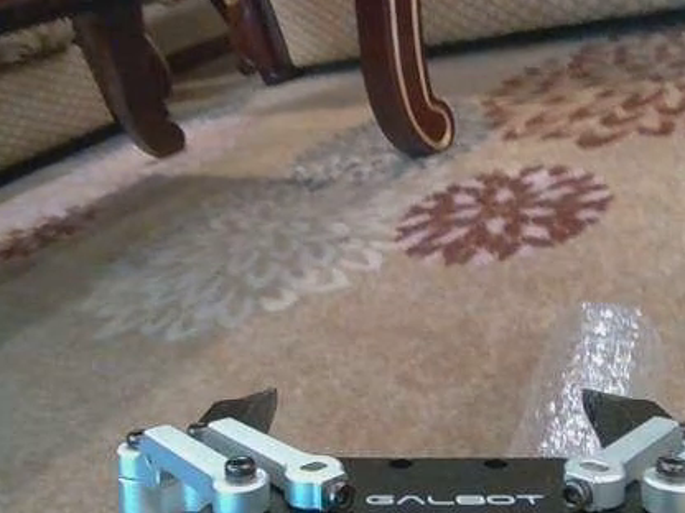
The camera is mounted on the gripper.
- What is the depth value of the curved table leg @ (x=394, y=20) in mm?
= 767
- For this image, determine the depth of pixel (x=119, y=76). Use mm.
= 1284
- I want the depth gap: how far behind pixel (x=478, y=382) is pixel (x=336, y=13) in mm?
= 1113
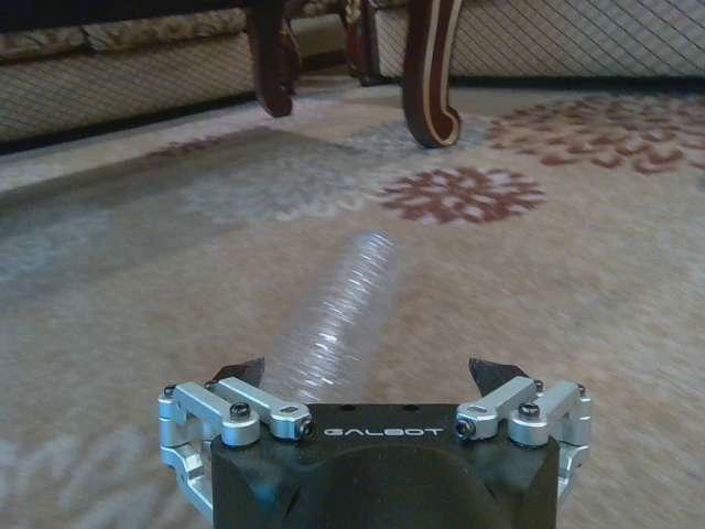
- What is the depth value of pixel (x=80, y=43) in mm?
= 1382
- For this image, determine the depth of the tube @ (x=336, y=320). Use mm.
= 356
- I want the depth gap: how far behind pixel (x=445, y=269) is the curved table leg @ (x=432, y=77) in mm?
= 304
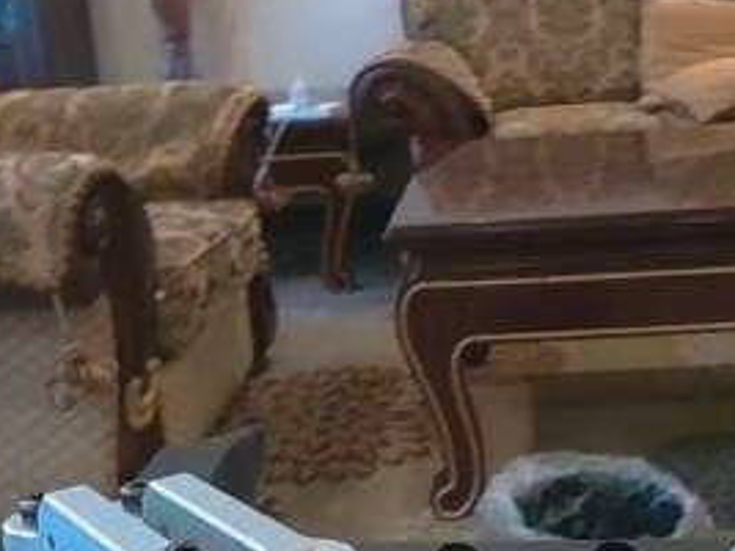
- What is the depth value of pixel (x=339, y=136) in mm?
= 3033
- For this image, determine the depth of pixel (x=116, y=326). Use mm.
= 1715
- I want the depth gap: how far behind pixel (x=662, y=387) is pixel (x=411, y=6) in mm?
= 1155
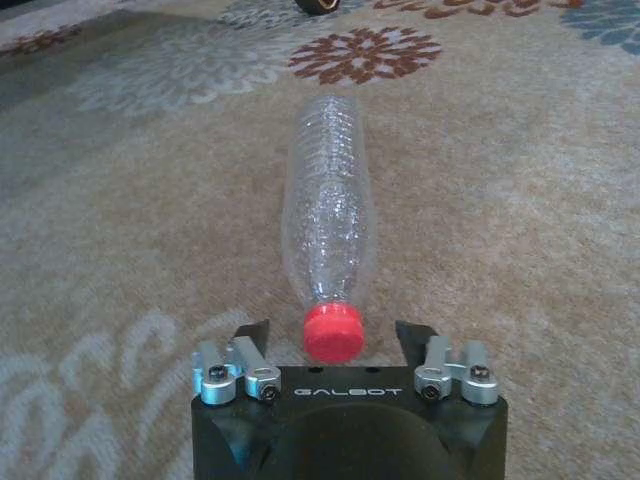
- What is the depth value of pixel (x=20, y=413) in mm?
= 232
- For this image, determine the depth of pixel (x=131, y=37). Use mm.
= 804
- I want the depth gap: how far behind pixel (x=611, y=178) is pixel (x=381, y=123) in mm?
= 109
